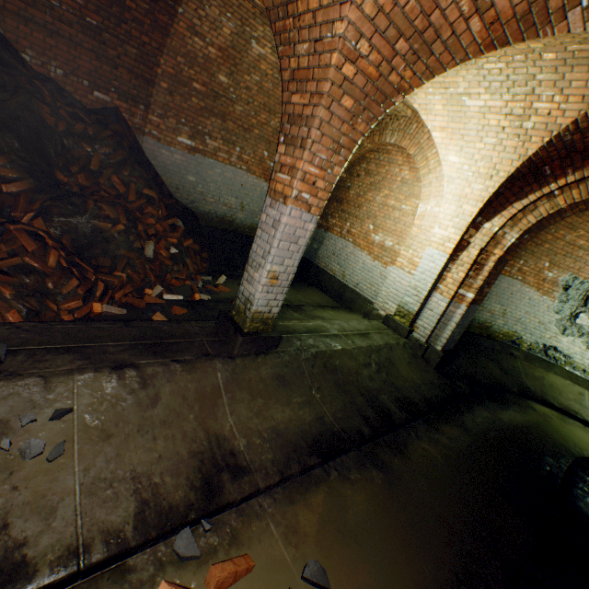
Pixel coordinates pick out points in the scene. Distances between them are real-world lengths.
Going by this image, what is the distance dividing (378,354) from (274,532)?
341cm

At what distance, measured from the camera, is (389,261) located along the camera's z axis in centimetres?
724

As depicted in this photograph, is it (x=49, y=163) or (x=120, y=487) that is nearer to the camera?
(x=120, y=487)

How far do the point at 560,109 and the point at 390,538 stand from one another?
531cm

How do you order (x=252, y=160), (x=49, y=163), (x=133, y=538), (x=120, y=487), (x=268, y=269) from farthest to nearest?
(x=252, y=160), (x=49, y=163), (x=268, y=269), (x=120, y=487), (x=133, y=538)

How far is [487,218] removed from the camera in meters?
5.30

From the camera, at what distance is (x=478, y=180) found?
5.10m

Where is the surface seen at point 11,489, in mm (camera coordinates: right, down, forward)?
(-1787, 1229, 1859)

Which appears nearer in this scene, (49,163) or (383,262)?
(49,163)

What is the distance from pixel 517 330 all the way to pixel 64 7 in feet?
38.1

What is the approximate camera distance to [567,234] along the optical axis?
265 inches

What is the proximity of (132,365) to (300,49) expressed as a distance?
3285mm

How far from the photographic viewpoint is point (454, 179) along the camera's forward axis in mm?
5422

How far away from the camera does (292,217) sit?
314cm

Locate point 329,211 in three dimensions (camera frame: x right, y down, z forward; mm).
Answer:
(1038, -2506, 8859)

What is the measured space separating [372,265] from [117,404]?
643 cm

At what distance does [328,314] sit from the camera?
677 cm

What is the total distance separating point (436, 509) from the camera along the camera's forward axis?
313 cm

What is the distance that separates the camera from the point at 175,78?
585cm

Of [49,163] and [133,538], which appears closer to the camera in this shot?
[133,538]

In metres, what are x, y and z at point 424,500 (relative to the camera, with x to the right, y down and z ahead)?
(1.41, 2.22, 3.18)

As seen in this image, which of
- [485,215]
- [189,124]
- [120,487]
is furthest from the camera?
[189,124]

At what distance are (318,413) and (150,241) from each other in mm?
4065
